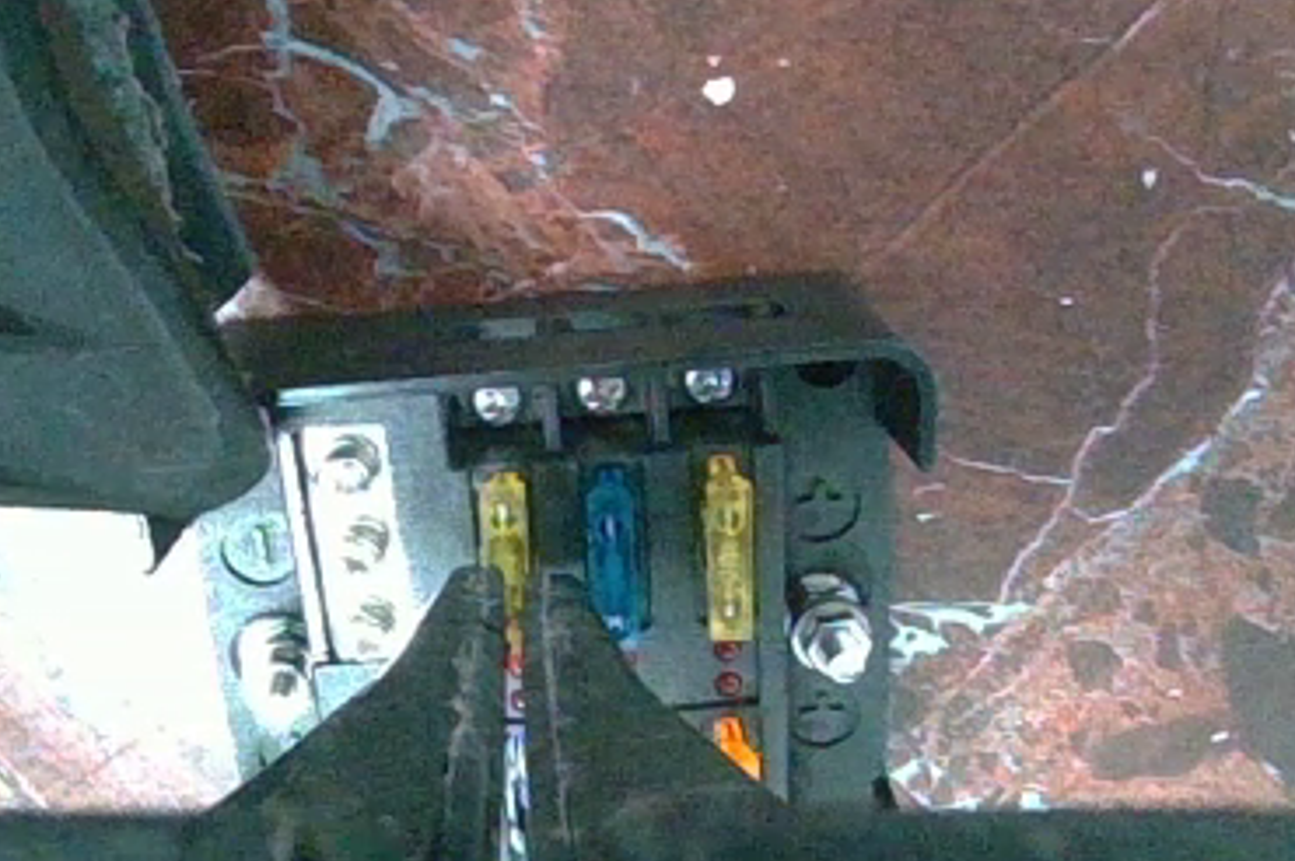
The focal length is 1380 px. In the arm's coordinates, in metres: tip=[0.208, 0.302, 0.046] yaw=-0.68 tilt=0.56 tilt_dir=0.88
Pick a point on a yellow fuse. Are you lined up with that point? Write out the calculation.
Yellow fuse: pixel (733, 589)
Going straight down, the gripper lands at: (477, 559)
Gap right in the picture ≈ 0.029 m
Gap up in the picture ≈ -0.002 m
Picture right, in the arm's axes = (cos(yaw), sin(yaw)) = (cos(-0.68), sin(-0.68)) = (0.778, -0.629)
Picture up, in the arm's axes = (-sin(yaw), cos(yaw)) = (0.629, 0.778)
Move = gap right · picture right + gap up · picture up = 0.029 · (0.778, -0.629) + (-0.002) · (0.629, 0.778) = (0.021, -0.020) m
Goal = tip + move = (0.208, 0.302) + (0.021, -0.020) = (0.229, 0.282) m
Length of the move = √(0.021² + (-0.020)²) = 0.029 m
Lined up (within 0.02 m)? 0.029 ≥ 0.02, so no
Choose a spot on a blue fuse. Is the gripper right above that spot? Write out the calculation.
Blue fuse: pixel (614, 488)
Going straight down, the gripper lands at: (477, 559)
Gap right in the picture ≈ 0.015 m
Gap up in the picture ≈ 0.010 m
Picture right, in the arm's axes = (cos(yaw), sin(yaw)) = (cos(-0.68), sin(-0.68)) = (0.778, -0.629)
Picture up, in the arm's axes = (-sin(yaw), cos(yaw)) = (0.629, 0.778)
Move = gap right · picture right + gap up · picture up = 0.015 · (0.778, -0.629) + 0.010 · (0.629, 0.778) = (0.018, -0.002) m
Goal = tip + move = (0.208, 0.302) + (0.018, -0.002) = (0.226, 0.300) m
Length of the move = √(0.018² + (-0.002)²) = 0.018 m
Lined up (within 0.02 m)? 0.018 < 0.02, so yes
